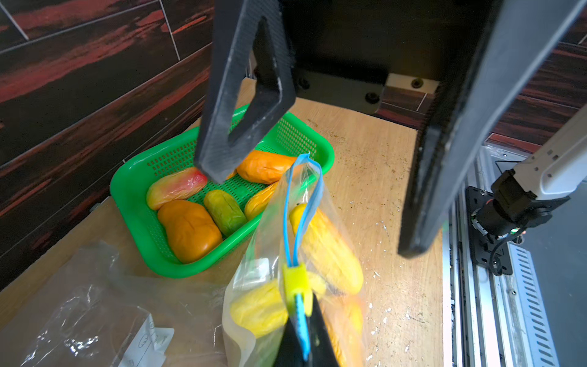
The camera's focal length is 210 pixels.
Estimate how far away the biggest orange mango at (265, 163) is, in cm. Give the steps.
Actual size: about 6.3 cm
Opposite edges: (262, 183), (268, 152)
Size in the image = sqrt((268 - 262)^2 + (183 - 152)^2) = 32 px
Depth = focal length * actual size / size in the image = 210 * 6.3 / 32 = 41.3 cm
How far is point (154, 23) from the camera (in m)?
0.41
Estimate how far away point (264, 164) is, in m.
0.42
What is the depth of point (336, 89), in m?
0.10
